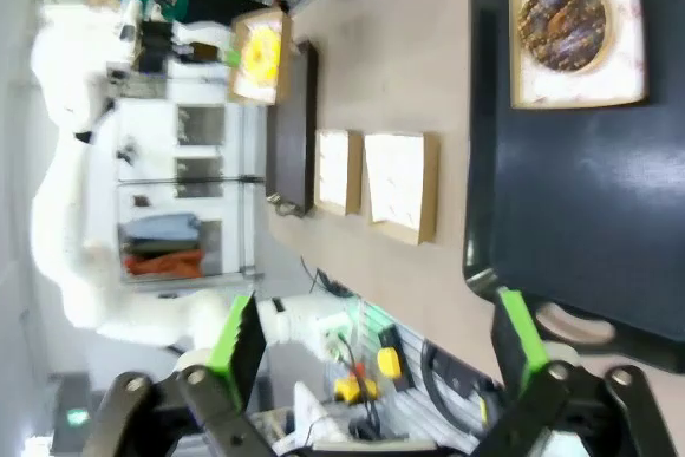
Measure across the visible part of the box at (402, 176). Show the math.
True span ≈ 14.7 cm
Opposite edges: (402, 134), (402, 241)
Span in pixels = 241 - 134 = 107 px
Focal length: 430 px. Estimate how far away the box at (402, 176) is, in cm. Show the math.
Depth = focal length · true span / span in pixels = 430 · 14.7 / 107 = 59.1 cm
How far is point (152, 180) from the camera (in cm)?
368.9
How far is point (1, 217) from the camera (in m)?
2.519
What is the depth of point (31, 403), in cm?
245.9
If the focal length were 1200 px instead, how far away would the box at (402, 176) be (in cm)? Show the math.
Depth = focal length · true span / span in pixels = 1200 · 14.7 / 107 = 164.9 cm
